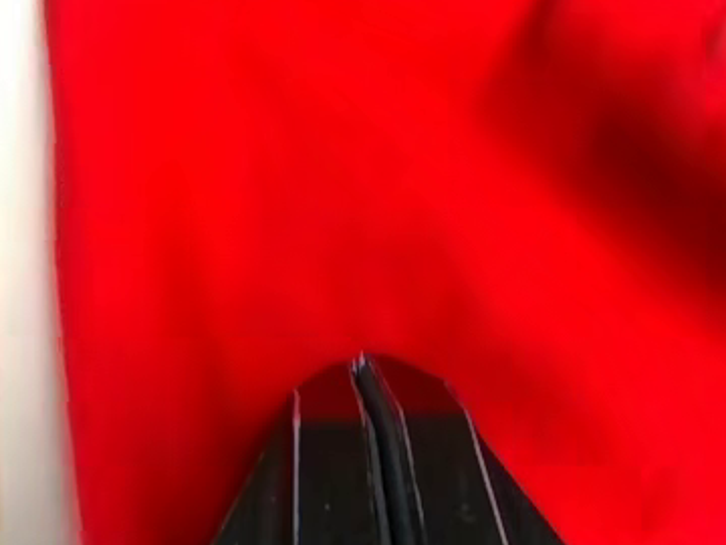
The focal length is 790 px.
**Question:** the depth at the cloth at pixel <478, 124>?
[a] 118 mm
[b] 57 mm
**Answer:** [a]

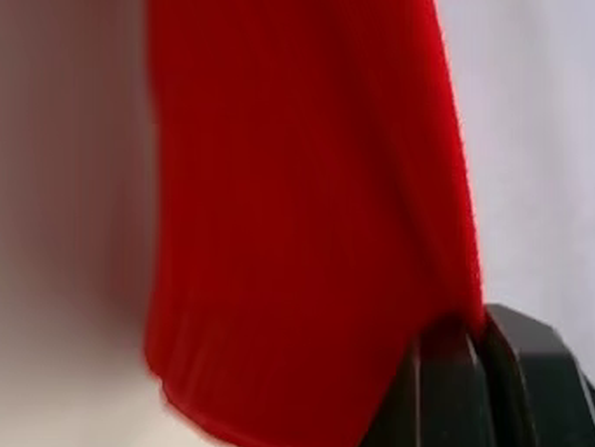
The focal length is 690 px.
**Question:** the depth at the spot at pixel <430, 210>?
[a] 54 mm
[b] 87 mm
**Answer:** [b]

